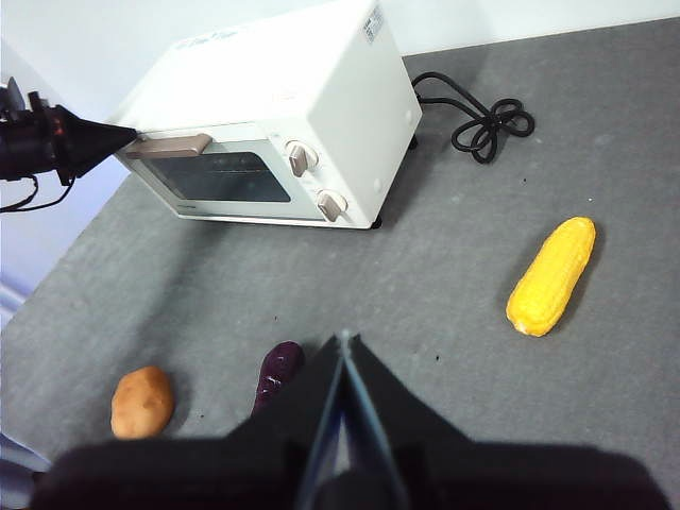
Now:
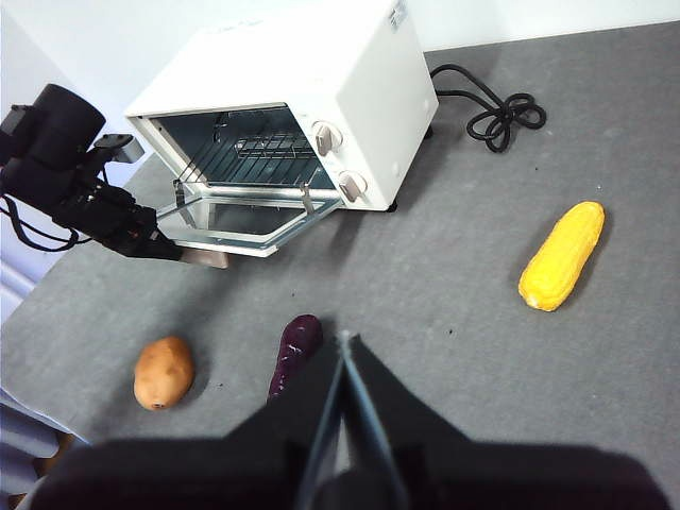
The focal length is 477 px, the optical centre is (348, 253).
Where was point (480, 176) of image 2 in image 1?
[467, 189]
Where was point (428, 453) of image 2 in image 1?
on the gripper
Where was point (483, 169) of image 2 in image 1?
[470, 181]
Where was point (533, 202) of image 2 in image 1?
[522, 216]
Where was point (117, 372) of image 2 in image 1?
[98, 402]
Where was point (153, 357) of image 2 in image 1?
[130, 390]
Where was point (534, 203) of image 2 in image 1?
[523, 217]
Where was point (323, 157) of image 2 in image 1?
[299, 177]
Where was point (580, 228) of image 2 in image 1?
[570, 247]
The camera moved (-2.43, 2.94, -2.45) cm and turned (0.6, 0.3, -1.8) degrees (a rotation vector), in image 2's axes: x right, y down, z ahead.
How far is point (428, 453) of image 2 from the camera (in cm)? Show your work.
In image 1: it moves with the camera, so can't triangulate
Estimated depth ≈ 5.7 cm
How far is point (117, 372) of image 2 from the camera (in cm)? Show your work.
In image 1: (98, 402)
Lens distortion: small
Corrected for the turn = (98, 402) rotated by (-0.6, -0.3, 1.8) degrees = (89, 400)
Shift in x = 89 - 117 = -28 px
Pixels from centre = 89 - 348 = -259 px
Depth = (focal length * move right - pixels from centre * move ahead) / shift = (477 * (-2.43) - (-259) * (-2.45)) / (-28) = (-1159.11 - 634.55) / (-28) = -1793.66 / (-28) = 64.1 cm
